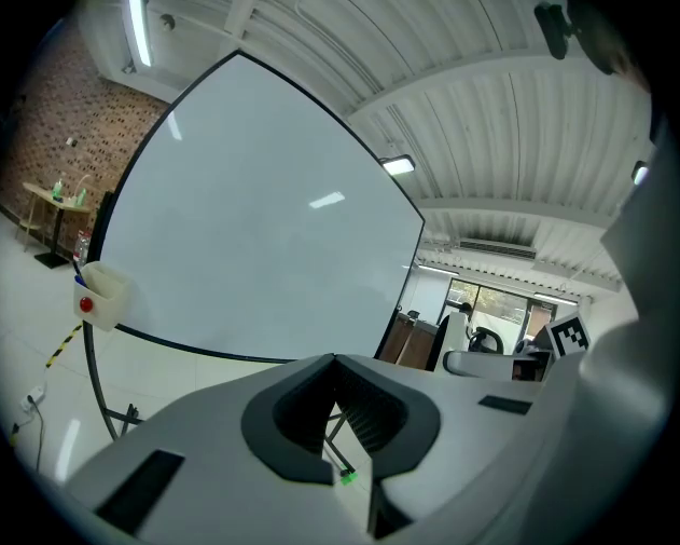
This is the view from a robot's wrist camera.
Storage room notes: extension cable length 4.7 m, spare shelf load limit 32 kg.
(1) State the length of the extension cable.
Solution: The extension cable is 4.7 m long.
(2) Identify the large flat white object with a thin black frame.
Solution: It is a whiteboard.
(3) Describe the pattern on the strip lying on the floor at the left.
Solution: The strip has alternating black and yellow stripes.
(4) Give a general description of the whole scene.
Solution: A wide-angle view shows a bright indoor room with a large blank whiteboard in front of a gripper. A brick wall and a small table stand at the left, and the white ceiling has ridged panels and lights. Windows and some furniture can be seen in the background on the right.
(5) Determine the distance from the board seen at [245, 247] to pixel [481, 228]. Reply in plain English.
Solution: Around 355.8 cm, point to point.
